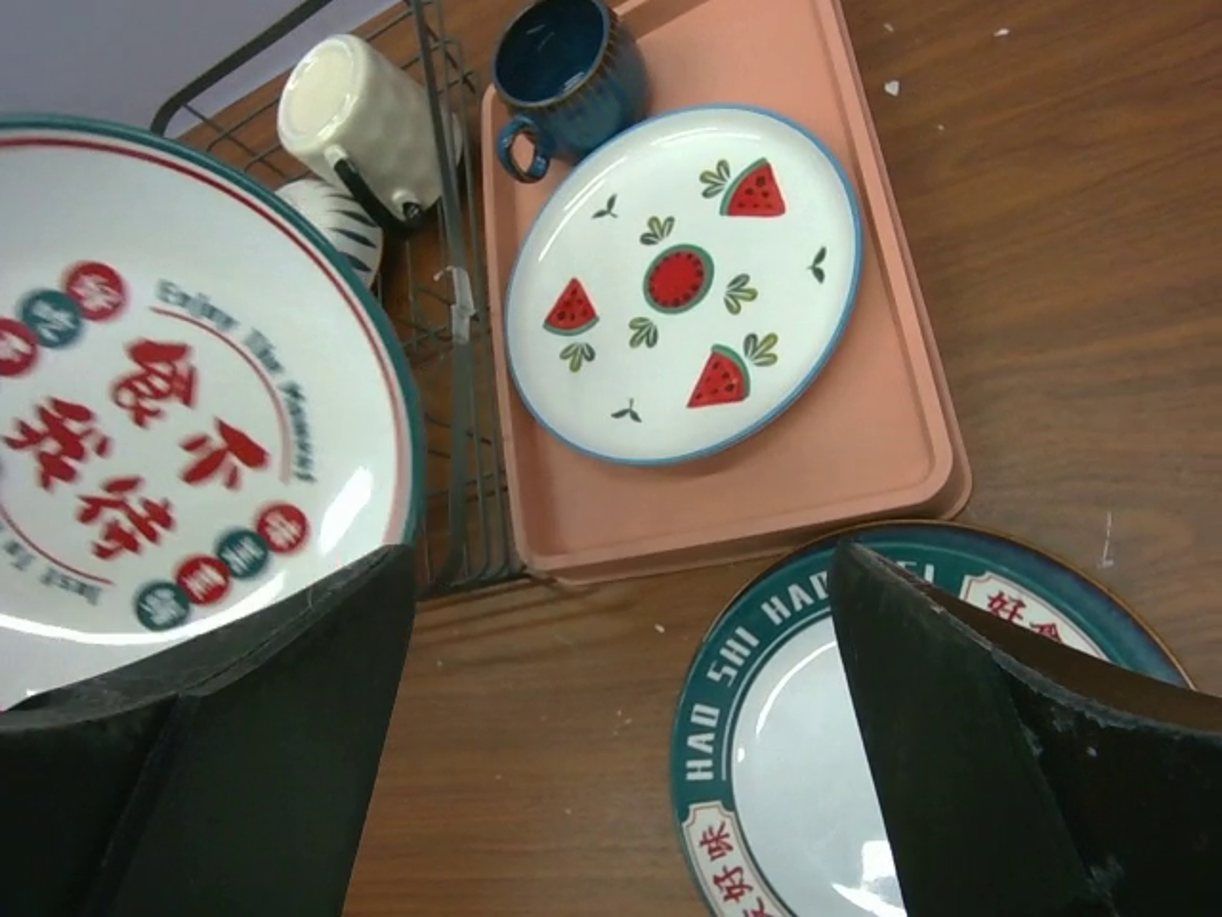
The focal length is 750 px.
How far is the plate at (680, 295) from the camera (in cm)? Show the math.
Real span ~ 20.2 cm
Edge pixels: (571, 444), (798, 127)
Span in pixels = sqrt((798 - 571)**2 + (444 - 127)**2) = 390 px
Distance = focal length * real span / span in pixels = 750 * 20.2 / 390 = 38.8 cm
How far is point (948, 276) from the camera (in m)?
0.369
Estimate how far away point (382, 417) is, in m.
0.248
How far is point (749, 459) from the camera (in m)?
0.378
